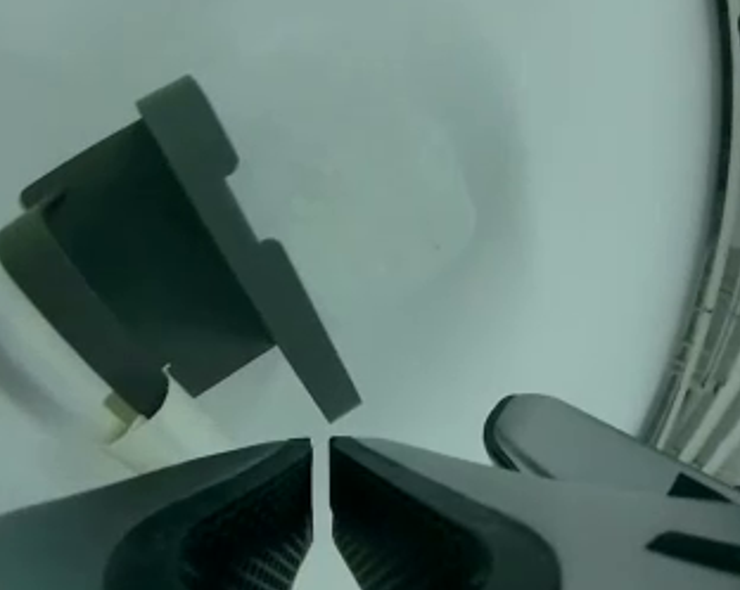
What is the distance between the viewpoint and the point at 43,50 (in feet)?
0.355

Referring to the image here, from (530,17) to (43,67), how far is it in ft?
1.267

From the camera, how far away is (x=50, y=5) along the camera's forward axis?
0.101 m

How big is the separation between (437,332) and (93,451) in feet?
1.031

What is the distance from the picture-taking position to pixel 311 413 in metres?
0.305

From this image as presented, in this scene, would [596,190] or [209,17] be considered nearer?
[209,17]

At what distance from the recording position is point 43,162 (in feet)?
0.424

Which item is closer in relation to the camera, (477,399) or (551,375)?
(477,399)

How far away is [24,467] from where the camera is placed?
172 mm

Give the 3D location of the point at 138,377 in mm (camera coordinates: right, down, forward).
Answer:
(-84, 32, 113)

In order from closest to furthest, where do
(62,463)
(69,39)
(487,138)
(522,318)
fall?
(69,39)
(62,463)
(487,138)
(522,318)

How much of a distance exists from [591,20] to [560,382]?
571mm

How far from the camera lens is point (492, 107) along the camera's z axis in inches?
11.37

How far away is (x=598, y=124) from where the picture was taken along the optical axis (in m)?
0.405

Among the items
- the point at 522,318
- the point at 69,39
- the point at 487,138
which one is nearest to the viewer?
the point at 69,39

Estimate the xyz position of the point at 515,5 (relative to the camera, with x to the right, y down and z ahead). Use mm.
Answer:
(141, -257, 262)

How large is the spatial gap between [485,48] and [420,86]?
8.2 cm

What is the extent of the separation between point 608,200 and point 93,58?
0.614 m

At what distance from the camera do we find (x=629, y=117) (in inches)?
17.93

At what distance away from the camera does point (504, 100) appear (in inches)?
11.58

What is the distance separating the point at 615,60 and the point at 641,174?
0.773 feet

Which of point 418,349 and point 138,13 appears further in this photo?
point 418,349

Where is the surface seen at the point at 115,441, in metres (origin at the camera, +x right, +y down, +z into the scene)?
(-0.101, 0.062, 0.119)
